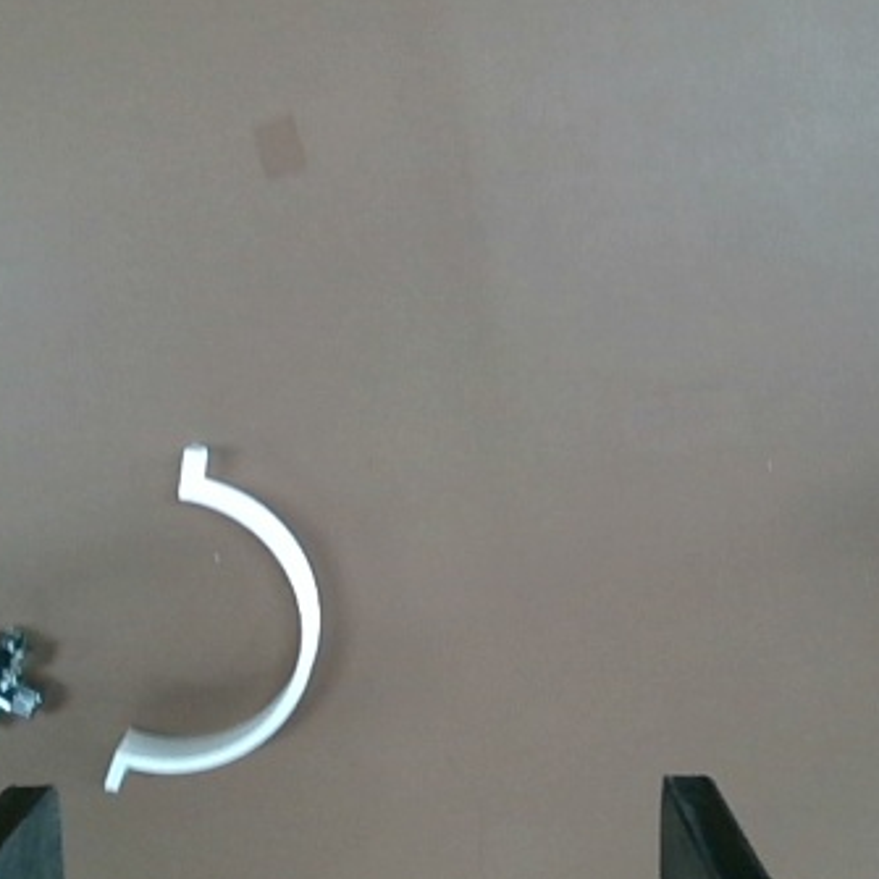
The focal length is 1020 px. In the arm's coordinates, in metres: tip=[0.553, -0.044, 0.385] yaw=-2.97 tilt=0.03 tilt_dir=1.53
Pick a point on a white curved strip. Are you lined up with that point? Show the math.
White curved strip: at (145, 751)
Going straight down, the gripper lands at: (417, 448)
Error right in the picture ≈ -0.153 m
Error up in the picture ≈ -0.164 m
Picture right, in the arm's axes = (cos(yaw), sin(yaw)) = (cos(-2.97), sin(-2.97)) = (-0.985, -0.171)
Picture up, in the arm's axes = (-sin(yaw), cos(yaw)) = (0.171, -0.985)
Move = error right × picture right + error up × picture up = -0.153 × (-0.985, -0.171) + (-0.164) × (0.171, -0.985) = (0.123, 0.188) m
Target = tip + move = (0.553, -0.044) + (0.123, 0.188) = (0.676, 0.144) m
Distance to move = √(0.123² + 0.188²) = 0.225 m
Lined up (within 0.02 m)? 0.225 ≥ 0.02, so no
